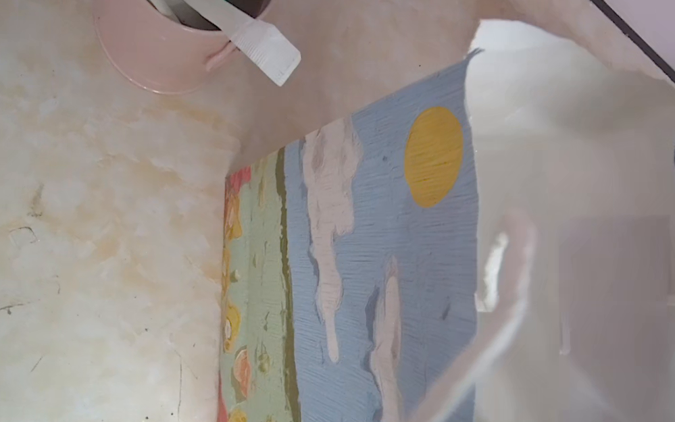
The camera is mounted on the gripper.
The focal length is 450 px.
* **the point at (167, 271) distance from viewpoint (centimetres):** 33.2
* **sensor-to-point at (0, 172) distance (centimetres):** 28.2
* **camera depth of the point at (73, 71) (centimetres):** 30.8
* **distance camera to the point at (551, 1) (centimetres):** 59.2
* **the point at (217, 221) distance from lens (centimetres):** 35.4
